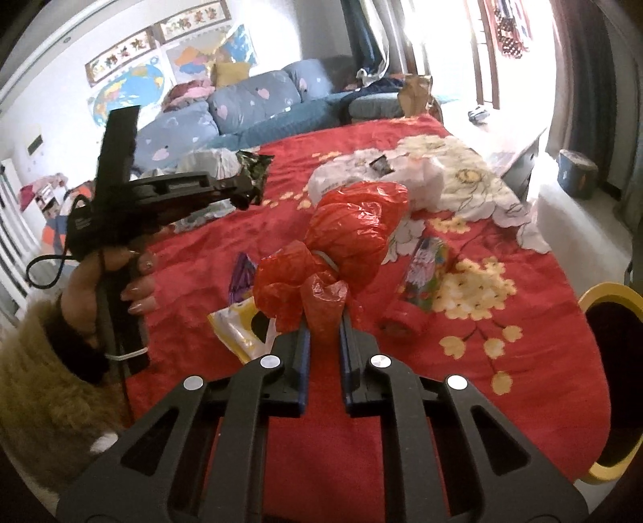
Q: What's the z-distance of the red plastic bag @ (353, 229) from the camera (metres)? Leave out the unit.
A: 0.128
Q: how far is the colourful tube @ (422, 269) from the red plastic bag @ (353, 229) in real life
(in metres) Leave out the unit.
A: 0.085
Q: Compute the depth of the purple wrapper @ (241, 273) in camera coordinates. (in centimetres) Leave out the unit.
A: 22.8
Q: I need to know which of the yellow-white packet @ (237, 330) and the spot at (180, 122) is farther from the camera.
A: spot at (180, 122)
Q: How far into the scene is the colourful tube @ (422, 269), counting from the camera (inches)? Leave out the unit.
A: 7.2
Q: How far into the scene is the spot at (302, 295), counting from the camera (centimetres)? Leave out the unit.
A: 11.4
